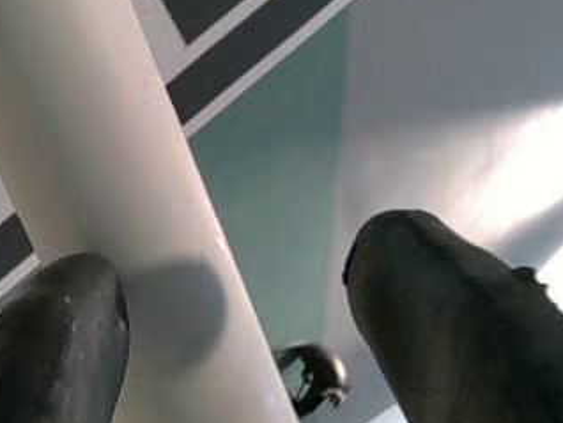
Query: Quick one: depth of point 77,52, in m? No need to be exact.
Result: ~0.10 m
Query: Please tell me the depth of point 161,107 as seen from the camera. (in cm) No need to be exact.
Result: ~11 cm
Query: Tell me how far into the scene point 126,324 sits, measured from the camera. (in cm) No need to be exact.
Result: ~10 cm
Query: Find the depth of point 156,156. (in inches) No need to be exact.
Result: ~4 in
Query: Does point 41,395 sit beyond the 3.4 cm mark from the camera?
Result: yes
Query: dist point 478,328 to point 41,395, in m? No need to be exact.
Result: ~0.04 m
